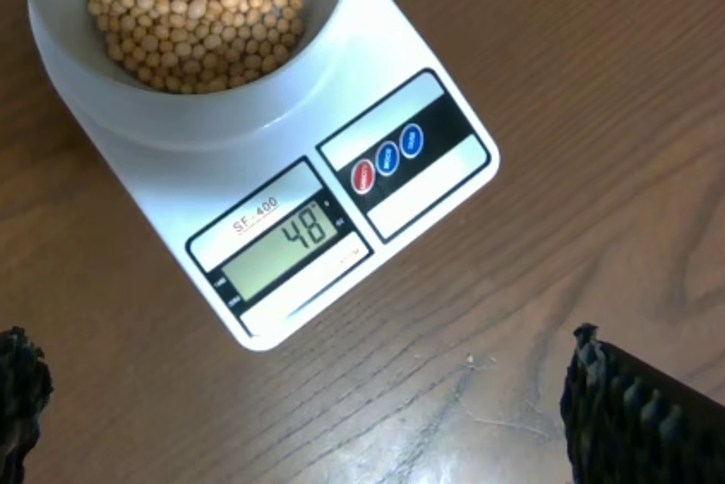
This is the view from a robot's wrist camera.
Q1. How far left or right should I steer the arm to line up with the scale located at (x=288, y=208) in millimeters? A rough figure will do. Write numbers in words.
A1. nine millimetres left

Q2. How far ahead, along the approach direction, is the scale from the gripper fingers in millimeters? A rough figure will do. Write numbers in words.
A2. one hundred forty-seven millimetres

